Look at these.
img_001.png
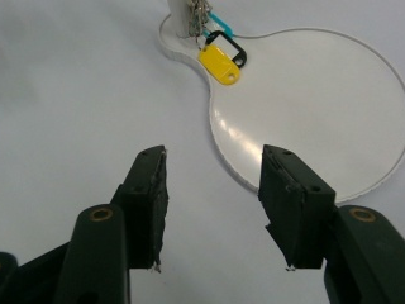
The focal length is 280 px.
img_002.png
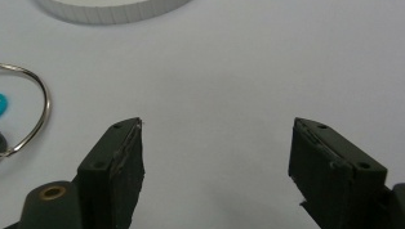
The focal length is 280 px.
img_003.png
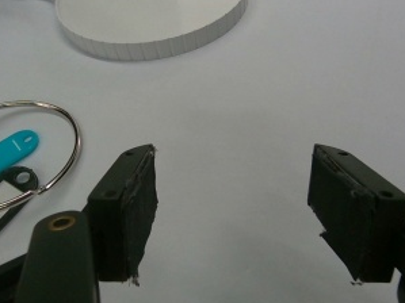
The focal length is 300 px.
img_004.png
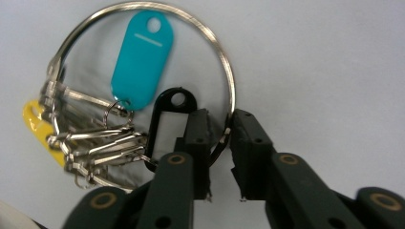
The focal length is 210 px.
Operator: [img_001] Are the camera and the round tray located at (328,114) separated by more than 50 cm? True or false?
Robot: False
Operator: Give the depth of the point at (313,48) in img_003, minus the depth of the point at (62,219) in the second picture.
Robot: 17 cm
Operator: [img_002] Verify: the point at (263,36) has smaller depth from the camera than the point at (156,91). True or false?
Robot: False
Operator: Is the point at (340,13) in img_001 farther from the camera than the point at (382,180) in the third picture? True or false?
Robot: True
